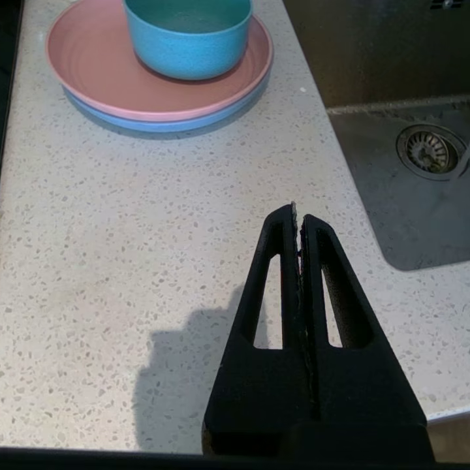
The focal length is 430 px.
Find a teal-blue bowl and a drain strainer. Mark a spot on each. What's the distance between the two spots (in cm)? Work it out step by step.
Teal-blue bowl: at (198, 47), depth ≈ 33.2 cm
Drain strainer: at (430, 147), depth ≈ 65.7 cm
Gap across the image ≈ 31.4 cm
Depth gap = 65.7 − 33.2 = 32.5 cm
Straight-line distance = √(gap across the image² + depth gap²) = √(31.4² + 32.5²) = 45.2 cm
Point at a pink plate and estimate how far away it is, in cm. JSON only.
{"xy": [99, 69], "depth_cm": 35.9}
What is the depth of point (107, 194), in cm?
30.2
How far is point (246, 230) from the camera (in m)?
0.29
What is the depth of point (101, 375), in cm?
23.8
